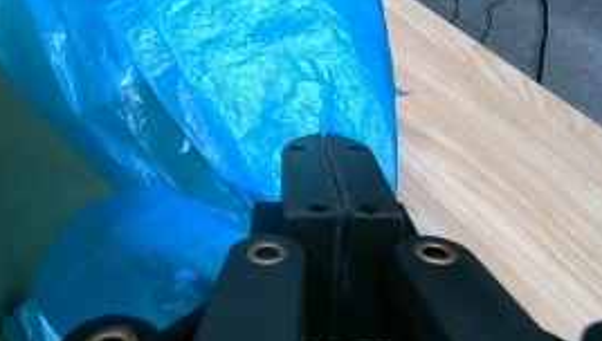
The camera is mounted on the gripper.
### If you stretched a string from the bag near <248, 30> straight to point <46, 59>, how long would it be, in mm?
56 mm.

### Order point <537, 144> and the bag near <248, 30> by distance to the camera: which is closest?
The bag near <248, 30>.

### is point <88, 79> behind point <313, 247> depth-wise
Write 1 for yes and 0 for no.
1

### Is it more than 60 mm from the camera to point <207, 167>? Write 1 for yes and 0 for no.
1

### How far away from the viewer does point <1, 292> sit, in mm?
266 mm.

